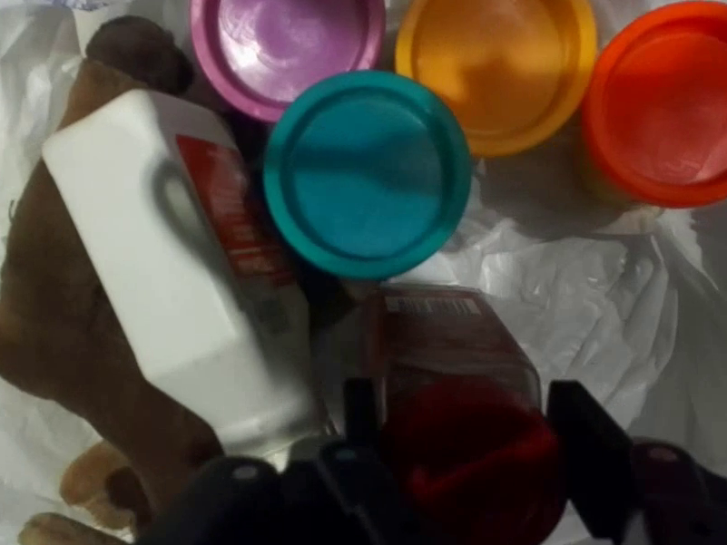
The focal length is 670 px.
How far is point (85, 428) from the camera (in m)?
0.26
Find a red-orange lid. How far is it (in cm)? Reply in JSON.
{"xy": [694, 103], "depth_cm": 17.2}
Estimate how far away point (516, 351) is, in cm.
17.5
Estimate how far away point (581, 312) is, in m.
0.24
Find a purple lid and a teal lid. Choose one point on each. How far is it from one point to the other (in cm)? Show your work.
Purple lid: pixel (289, 44), depth ~ 17.6 cm
Teal lid: pixel (366, 174), depth ~ 16.0 cm
Offset across the image ~ 4.3 cm
Depth offset = 17.6 - 16.0 = 1.6 cm
Distance = sqrt(offset across the image**2 + depth offset**2) = sqrt(4.3**2 + 1.6**2) = 4.6 cm
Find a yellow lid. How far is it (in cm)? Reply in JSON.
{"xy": [496, 67], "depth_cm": 17.3}
